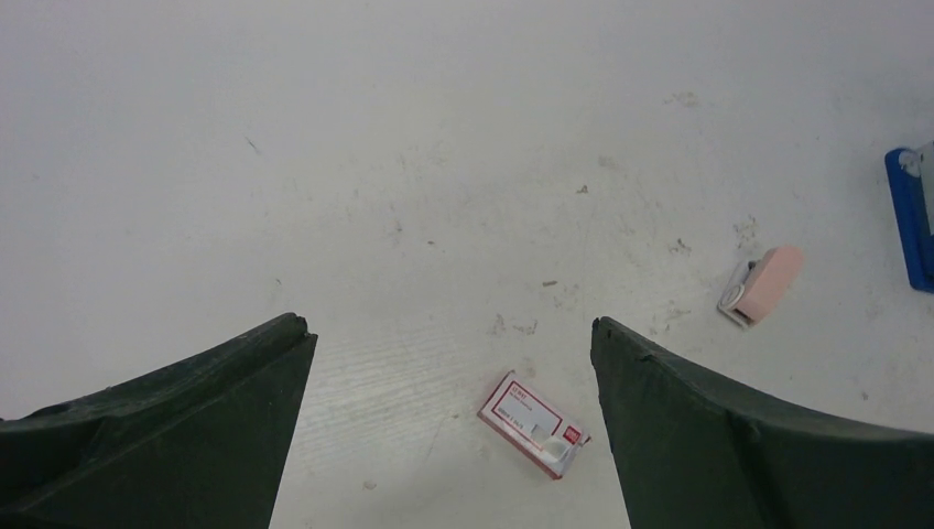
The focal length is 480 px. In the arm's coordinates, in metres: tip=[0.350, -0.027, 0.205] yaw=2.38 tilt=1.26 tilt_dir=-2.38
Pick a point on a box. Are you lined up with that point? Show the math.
Box: at (527, 419)
Spot straight below the gripper: (412, 396)
Gap right in the picture ≈ 0.076 m
Gap up in the picture ≈ -0.015 m
Picture right, in the arm's axes = (cos(yaw), sin(yaw)) = (cos(2.38), sin(2.38)) = (-0.724, 0.690)
Picture up, in the arm's axes = (-sin(yaw), cos(yaw)) = (-0.690, -0.724)
Move = gap right × picture right + gap up × picture up = 0.076 × (-0.724, 0.690) + (-0.015) × (-0.690, -0.724) = (-0.045, 0.063) m
Target = tip + move = (0.350, -0.027) + (-0.045, 0.063) = (0.305, 0.036) m
Distance to move = √((-0.045)² + 0.063²) = 0.077 m
Lined up (within 0.02 m)? 0.077 ≥ 0.02, so no
